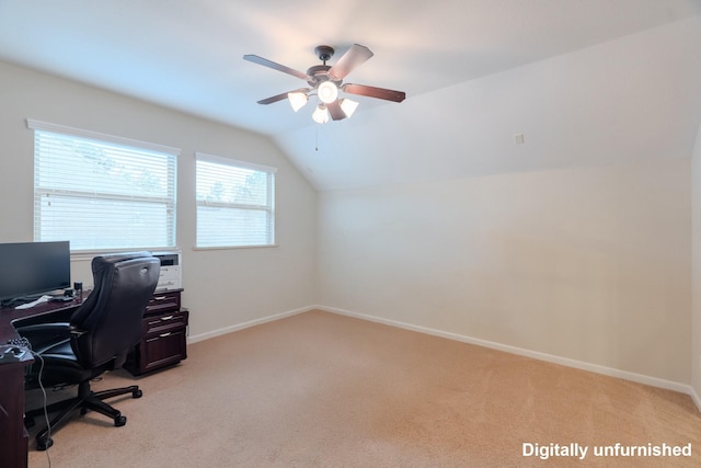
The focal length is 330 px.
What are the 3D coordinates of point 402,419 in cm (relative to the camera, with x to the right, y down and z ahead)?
(38, 135, 238)

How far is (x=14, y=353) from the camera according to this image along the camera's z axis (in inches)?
60.4

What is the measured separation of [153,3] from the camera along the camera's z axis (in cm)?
200

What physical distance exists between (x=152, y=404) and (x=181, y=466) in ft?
2.82

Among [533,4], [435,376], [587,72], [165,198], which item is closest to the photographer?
[533,4]

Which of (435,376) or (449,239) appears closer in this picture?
(435,376)

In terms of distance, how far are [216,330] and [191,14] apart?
346 cm

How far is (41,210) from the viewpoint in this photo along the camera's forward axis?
296 cm

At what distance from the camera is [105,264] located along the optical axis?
209 centimetres

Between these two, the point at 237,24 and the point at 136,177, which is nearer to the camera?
the point at 237,24

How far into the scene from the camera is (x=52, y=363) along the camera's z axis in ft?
6.88

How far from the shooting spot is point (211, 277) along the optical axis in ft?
13.8

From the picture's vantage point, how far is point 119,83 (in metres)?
3.12

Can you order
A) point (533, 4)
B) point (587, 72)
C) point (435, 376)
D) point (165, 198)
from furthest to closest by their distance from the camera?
point (165, 198) → point (435, 376) → point (587, 72) → point (533, 4)

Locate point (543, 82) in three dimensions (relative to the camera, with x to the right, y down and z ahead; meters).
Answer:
(1.63, -1.27, 2.77)

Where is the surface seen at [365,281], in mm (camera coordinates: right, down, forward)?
(228, 725, 5055)

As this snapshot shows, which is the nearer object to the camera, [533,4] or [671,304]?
[533,4]

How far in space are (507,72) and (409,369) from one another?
2.86 metres

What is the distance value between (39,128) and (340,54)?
2.74 metres

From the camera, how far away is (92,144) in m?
3.26

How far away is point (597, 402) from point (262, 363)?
2975mm

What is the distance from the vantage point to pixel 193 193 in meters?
4.02

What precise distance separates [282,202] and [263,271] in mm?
1100
